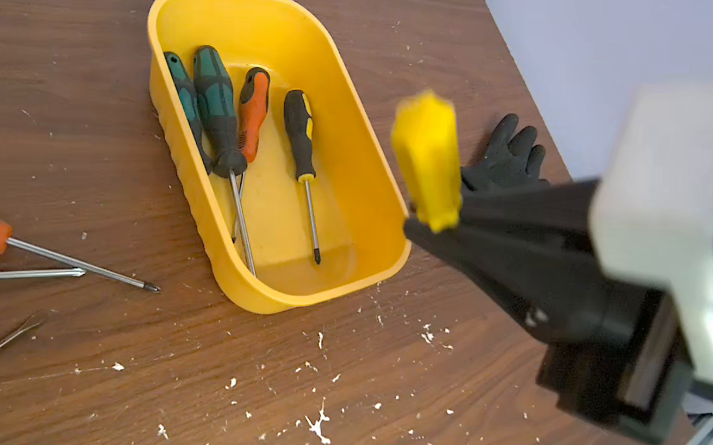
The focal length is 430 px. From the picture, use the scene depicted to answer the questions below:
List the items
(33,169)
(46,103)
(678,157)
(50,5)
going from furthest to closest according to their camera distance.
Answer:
(50,5) > (46,103) > (33,169) > (678,157)

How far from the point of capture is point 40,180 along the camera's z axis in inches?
10.85

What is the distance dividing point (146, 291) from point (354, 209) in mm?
197

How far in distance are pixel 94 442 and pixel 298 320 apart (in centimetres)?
17.0

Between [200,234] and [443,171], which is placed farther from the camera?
[200,234]

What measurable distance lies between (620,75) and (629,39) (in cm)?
4.2

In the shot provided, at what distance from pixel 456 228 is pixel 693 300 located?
89mm

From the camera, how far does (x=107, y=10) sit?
0.364m

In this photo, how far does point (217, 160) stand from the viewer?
13.56 inches

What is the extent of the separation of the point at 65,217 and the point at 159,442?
0.523ft

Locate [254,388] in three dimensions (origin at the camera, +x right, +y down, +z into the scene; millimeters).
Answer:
(-77, 117, 306)

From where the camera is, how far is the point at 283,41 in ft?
1.378

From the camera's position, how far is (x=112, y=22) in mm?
362

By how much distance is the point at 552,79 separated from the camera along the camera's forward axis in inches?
30.36

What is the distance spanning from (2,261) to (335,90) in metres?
0.295

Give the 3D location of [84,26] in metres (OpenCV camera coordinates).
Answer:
(-0.227, -0.151, 0.345)

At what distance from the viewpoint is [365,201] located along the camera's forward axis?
1.308 ft

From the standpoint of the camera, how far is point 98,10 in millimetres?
359

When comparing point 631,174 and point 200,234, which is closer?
point 631,174

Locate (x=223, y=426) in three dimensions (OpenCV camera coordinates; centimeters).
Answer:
(-9.4, 13.5, 28.2)

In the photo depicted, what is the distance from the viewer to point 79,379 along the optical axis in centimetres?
24.1

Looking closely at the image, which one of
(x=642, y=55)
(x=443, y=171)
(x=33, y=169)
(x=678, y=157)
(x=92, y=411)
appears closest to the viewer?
(x=678, y=157)
